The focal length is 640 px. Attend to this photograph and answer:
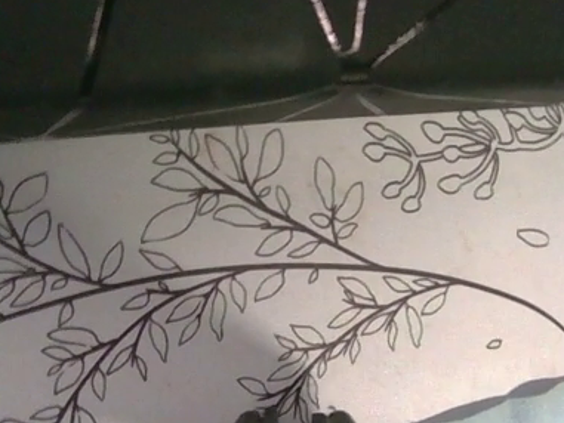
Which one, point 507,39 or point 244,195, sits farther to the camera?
point 244,195

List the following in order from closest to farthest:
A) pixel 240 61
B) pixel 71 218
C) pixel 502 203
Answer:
pixel 240 61, pixel 71 218, pixel 502 203

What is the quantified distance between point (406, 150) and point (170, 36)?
0.170 ft

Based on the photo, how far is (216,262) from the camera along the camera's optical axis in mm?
94

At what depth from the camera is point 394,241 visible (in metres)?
0.103

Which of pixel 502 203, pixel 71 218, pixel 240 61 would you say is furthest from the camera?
pixel 502 203

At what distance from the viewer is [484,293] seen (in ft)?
0.358

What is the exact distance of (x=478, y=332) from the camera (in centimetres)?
10.9

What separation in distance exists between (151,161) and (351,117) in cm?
2.9

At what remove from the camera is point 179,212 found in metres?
0.092

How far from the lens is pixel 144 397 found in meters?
0.092

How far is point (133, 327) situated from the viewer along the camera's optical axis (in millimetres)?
91

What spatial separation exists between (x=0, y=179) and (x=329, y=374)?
0.056 meters

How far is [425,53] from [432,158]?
1.43 inches

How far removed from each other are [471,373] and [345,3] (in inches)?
2.79

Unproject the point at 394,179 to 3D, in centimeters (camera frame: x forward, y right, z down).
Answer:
(10.2, 1.8, -0.5)

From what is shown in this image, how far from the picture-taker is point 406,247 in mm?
104

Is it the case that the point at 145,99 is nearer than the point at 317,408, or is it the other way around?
the point at 145,99

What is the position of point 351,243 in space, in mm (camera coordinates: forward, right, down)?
(101, 11, 5)

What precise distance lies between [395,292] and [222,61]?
0.054 m

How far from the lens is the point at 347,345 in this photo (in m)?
0.101

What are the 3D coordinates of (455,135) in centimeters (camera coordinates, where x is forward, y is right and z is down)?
(10.5, 2.8, -1.3)
